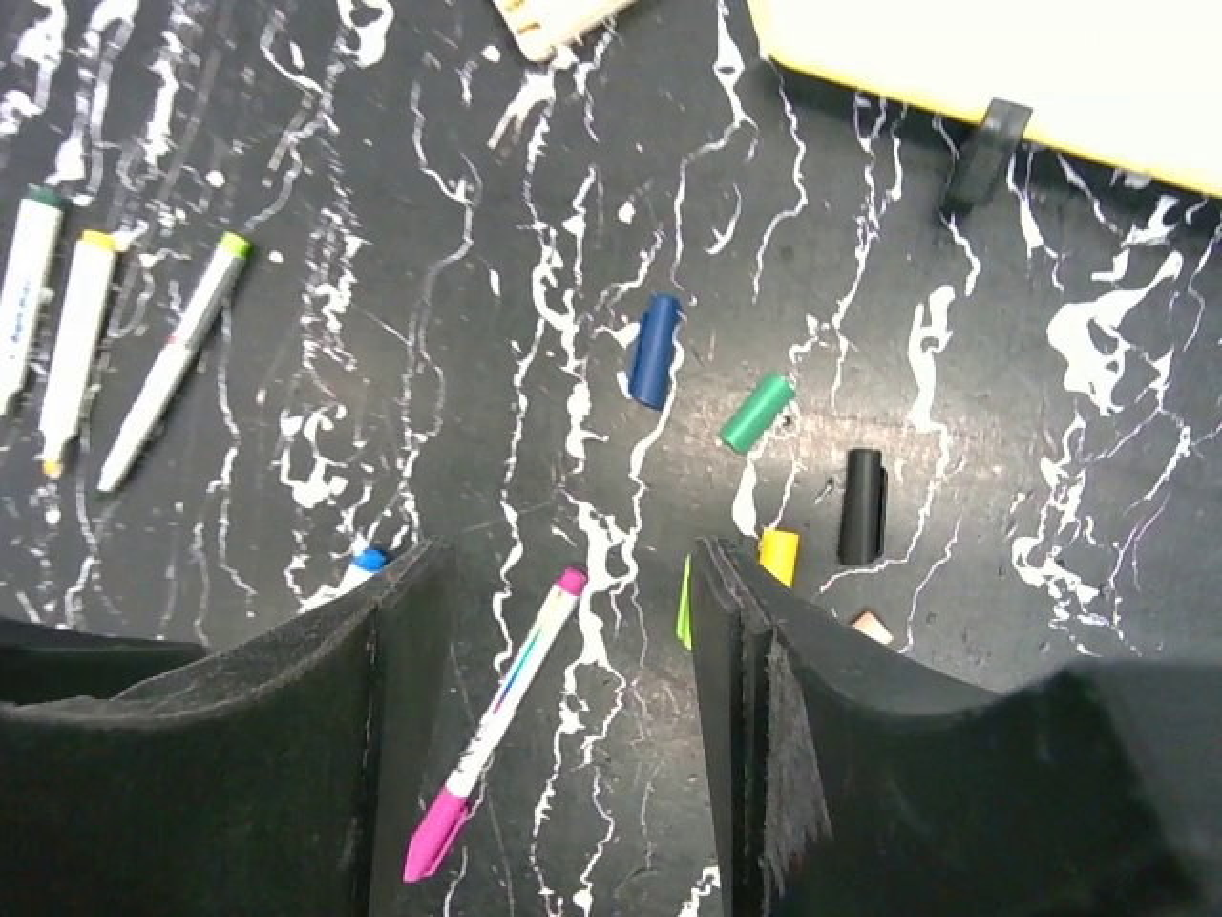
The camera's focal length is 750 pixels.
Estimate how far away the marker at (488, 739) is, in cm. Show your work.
Real size ≈ 14.3 cm
Edges: (409, 881), (582, 571)
Apparent size = √((582 - 409)² + (881 - 571)²) = 355 px
Depth = focal length · real size / apparent size = 750 · 14.3 / 355 = 30.2 cm
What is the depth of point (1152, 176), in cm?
23.1
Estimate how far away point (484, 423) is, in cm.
30.3
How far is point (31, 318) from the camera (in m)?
0.34
